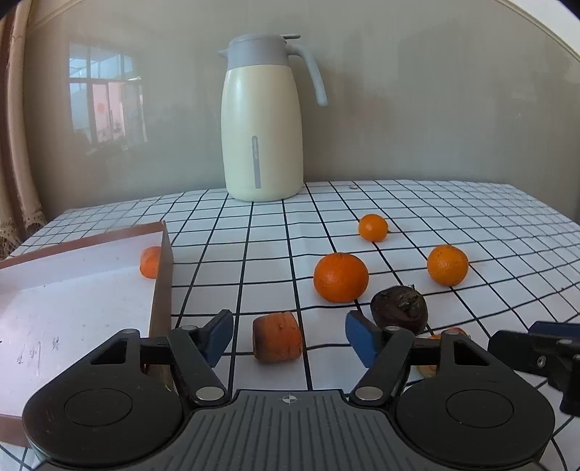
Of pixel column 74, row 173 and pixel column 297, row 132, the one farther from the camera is pixel column 74, row 173.
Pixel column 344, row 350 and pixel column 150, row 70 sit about 56.6 cm from each other.
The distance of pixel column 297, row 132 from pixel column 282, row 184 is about 8.8 cm.
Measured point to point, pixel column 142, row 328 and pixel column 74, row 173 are 53.3 cm apart.
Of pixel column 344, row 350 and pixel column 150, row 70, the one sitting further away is pixel column 150, row 70.
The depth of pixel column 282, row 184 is 41.0 cm.
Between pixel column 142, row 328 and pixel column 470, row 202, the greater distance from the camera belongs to pixel column 470, row 202.
